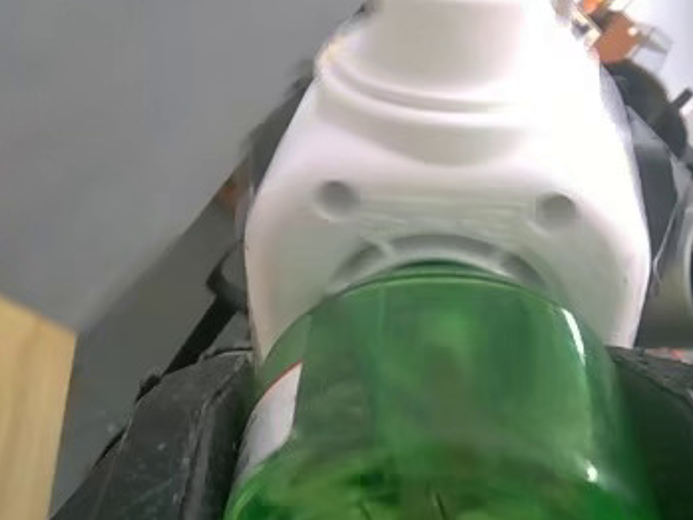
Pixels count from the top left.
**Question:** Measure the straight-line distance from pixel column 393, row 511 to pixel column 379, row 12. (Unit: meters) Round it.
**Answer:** 0.05 meters

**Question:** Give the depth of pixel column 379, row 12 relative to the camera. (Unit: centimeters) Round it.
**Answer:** 9 centimeters

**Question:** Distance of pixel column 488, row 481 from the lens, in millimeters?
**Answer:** 65 millimeters

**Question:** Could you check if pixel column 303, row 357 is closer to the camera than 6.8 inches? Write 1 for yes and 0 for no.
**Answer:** 1

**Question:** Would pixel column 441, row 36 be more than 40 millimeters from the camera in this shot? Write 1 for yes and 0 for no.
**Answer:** 1

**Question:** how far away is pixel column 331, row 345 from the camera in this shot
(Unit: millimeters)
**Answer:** 79 millimeters

